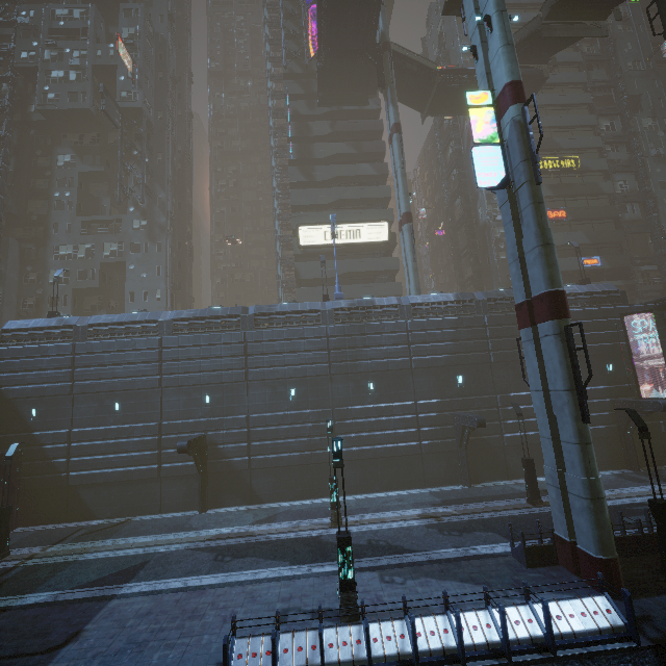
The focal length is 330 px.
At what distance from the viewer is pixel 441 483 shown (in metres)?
23.3

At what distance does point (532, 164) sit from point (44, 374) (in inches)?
1227

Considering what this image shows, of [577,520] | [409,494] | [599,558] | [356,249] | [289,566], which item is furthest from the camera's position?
[356,249]

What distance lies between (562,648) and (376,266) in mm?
33178

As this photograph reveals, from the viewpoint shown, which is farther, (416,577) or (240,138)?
(240,138)

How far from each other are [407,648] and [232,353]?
1905 centimetres

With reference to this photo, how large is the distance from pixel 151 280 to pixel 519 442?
4047cm

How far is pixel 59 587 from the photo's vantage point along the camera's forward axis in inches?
547

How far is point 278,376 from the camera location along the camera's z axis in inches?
940

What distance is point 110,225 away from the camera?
41094 millimetres

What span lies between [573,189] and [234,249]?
57415 mm

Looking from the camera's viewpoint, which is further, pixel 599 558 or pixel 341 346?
pixel 341 346

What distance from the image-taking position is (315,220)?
127 ft

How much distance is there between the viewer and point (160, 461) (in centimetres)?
2283

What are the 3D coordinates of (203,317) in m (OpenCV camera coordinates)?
(-9.69, -1.13, 24.91)

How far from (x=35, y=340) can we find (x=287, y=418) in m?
19.2

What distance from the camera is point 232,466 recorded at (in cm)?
2270

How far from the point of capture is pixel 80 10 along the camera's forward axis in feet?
136

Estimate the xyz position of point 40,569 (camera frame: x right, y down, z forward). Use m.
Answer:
(-13.73, 11.10, 15.61)

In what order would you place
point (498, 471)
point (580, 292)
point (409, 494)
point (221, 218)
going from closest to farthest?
point (409, 494), point (498, 471), point (580, 292), point (221, 218)

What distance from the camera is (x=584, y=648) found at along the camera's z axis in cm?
877

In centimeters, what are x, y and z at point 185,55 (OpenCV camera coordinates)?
(-2312, -4354, 5228)

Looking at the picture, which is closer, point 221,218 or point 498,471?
point 498,471
